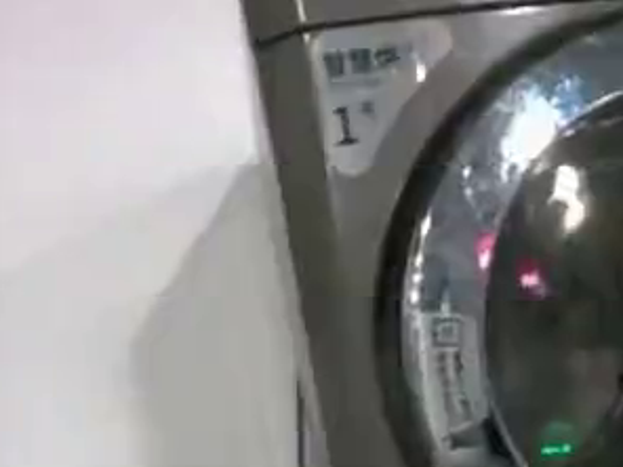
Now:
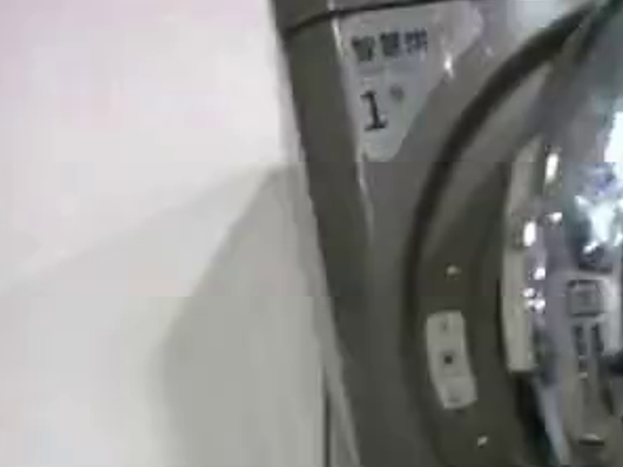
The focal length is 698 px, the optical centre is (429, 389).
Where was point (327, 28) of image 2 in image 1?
[298, 43]
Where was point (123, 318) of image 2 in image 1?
[94, 316]
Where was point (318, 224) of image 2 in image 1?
[291, 235]
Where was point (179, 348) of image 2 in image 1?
[152, 345]
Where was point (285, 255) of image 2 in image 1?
[258, 253]
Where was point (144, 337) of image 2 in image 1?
[115, 335]
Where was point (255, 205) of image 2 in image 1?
[228, 202]
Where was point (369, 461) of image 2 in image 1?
out of view
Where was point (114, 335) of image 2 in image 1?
[85, 332]
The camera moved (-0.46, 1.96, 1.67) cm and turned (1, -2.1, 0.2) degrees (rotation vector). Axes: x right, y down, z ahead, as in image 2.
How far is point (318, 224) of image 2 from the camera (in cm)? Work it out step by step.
Match in image 1: (291, 235)
Lens distortion: small
With the camera's turn undone = (291, 235) rotated by (-1, 2.1, -0.2) degrees = (317, 249)
Parallax in y = 249 - 224 = 25 px
Pixels from centre = 249 - 389 = -140 px
Depth = (focal length * move down - pixels from centre * move ahead) / parallax = (698 * 1.96 - (-140) * 1.67) / 25 = (1368.08 - (-233.8)) / 25 = 1601.88 / 25 = 64.1 cm
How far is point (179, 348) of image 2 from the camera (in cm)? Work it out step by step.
Match in image 1: (152, 345)
Lens distortion: small
With the camera's turn undone = (152, 345) rotated by (-1, 2.1, -0.2) degrees = (181, 359)
Parallax in y = 359 - 348 = 11 px
Pixels from centre = 359 - 389 = -30 px
Depth = (focal length * move down - pixels from centre * move ahead) / parallax = (698 * 1.96 - (-30) * 1.67) / 11 = (1368.08 - (-50.1)) / 11 = 1418.18 / 11 = 128.9 cm
